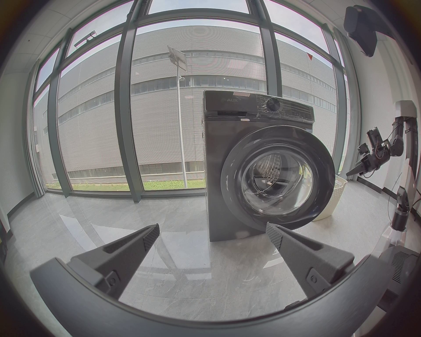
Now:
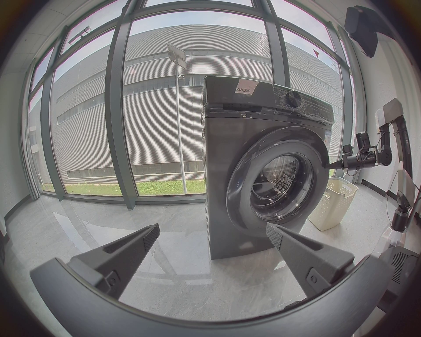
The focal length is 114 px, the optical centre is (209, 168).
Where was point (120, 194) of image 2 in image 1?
[127, 189]
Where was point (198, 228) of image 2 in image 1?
[199, 217]
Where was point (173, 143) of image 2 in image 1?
[174, 143]
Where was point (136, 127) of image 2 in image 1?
[140, 127]
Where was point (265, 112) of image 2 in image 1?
[250, 116]
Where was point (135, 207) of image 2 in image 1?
[140, 200]
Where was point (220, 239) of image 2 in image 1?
[218, 220]
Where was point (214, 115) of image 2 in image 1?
[212, 119]
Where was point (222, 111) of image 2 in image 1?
[216, 116]
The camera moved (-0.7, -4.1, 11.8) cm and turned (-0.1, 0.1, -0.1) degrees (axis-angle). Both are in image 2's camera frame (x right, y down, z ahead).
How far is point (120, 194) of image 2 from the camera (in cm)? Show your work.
Match in image 1: (127, 189)
Lens distortion: too large to triangulate
Estimated depth ≈ 107.2 cm
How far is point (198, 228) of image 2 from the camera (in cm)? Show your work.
Match in image 1: (199, 217)
Lens distortion: too large to triangulate
Estimated depth ≈ 79.1 cm
